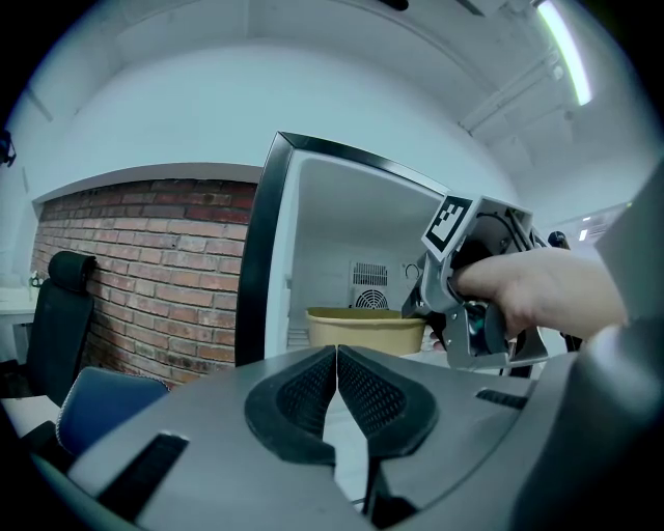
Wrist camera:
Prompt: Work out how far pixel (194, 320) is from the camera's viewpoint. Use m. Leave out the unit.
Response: 0.411

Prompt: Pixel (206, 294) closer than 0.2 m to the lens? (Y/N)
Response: N

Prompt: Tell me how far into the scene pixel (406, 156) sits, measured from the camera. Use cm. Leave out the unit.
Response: 59.8

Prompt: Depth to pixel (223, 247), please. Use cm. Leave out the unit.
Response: 46.8

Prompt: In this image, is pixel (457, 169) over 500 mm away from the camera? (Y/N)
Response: Y

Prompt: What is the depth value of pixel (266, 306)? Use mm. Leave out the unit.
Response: 101

